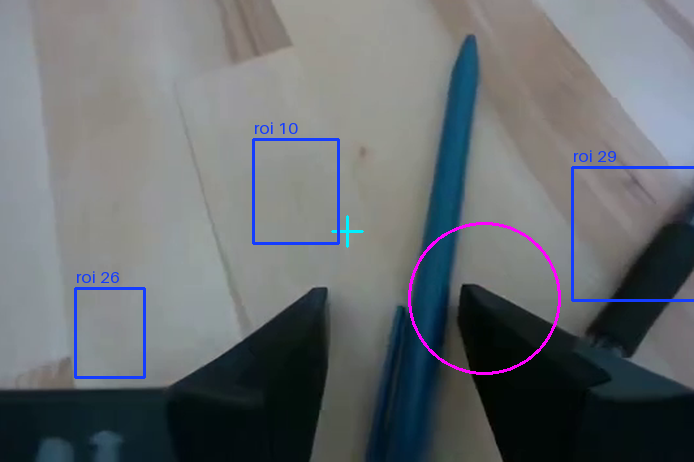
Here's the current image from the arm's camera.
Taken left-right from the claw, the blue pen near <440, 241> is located 1.1 cm to the right.
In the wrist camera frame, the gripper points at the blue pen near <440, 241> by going up.
